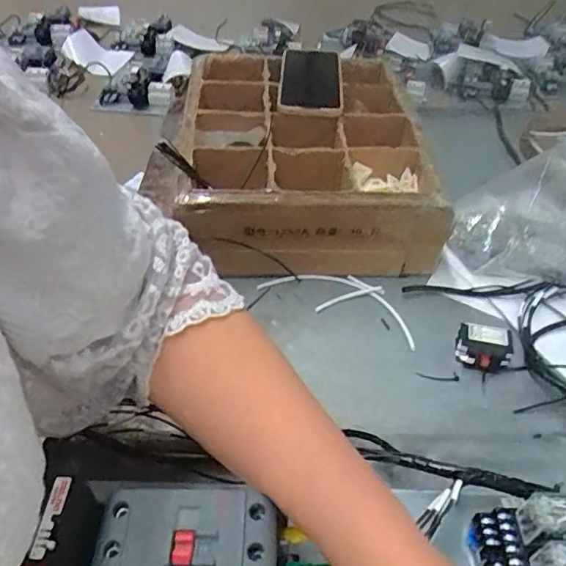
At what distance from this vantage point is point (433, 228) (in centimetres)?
55.8

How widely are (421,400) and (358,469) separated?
0.220 metres

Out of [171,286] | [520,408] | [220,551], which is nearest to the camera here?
[220,551]

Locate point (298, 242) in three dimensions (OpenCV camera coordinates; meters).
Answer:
(0.016, -0.042, 0.544)

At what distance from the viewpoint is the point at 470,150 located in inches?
32.73

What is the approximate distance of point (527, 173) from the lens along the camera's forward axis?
0.624 meters

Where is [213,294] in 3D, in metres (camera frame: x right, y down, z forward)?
(-0.041, 0.007, 0.317)

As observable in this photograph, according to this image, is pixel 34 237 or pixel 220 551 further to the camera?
pixel 220 551

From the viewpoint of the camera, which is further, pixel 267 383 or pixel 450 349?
pixel 450 349

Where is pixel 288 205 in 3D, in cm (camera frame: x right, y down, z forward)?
(0.5, -7.5, 51.5)

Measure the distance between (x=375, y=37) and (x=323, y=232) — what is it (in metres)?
2.191

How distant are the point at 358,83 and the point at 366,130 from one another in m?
0.092

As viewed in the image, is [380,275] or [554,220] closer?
[380,275]

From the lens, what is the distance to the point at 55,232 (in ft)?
0.750

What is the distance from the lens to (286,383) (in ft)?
0.979

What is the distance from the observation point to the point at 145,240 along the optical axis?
293 mm

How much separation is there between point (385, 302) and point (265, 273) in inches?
5.06

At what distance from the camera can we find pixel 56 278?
0.242 m

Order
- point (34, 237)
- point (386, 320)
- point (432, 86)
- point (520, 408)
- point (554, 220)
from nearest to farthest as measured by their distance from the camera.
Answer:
point (34, 237) → point (520, 408) → point (386, 320) → point (554, 220) → point (432, 86)

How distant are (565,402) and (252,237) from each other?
0.328 metres

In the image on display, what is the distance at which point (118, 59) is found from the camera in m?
2.258

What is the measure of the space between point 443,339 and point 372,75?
346 mm

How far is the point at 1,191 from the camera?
8.54 inches
